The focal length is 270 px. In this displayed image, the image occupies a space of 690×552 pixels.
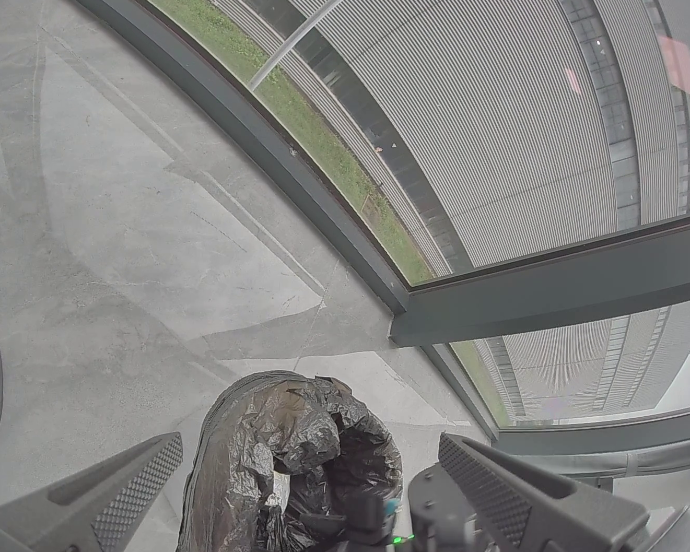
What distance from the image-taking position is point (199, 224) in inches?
15.95

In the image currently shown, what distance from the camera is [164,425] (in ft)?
0.905

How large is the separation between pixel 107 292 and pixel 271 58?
501mm

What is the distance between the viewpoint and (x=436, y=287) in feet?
2.508

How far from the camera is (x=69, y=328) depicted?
0.219 meters

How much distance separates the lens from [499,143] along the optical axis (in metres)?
0.454

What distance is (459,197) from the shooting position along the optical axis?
564 mm

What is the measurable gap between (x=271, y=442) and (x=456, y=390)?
1117 mm

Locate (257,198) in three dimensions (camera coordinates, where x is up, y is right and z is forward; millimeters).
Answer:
(158, -171, 514)

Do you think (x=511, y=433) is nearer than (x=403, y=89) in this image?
No

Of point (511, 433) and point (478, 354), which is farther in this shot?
point (511, 433)

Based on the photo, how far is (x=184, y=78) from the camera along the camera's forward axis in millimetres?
407

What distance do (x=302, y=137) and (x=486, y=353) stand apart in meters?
0.948

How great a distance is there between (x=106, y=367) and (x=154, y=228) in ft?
0.694

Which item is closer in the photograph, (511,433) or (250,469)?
(250,469)

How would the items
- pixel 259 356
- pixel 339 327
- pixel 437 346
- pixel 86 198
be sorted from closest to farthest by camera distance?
pixel 86 198
pixel 259 356
pixel 339 327
pixel 437 346

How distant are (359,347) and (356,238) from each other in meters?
0.261

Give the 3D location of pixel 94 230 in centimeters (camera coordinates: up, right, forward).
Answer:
(7.2, -33.4, 27.3)

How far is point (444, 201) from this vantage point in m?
0.583

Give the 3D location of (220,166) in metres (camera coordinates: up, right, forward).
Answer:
(0.213, -0.230, 0.466)

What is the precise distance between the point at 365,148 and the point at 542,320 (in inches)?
21.00

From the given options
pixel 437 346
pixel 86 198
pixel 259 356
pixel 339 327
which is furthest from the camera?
pixel 437 346

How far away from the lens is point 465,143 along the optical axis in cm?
47.3
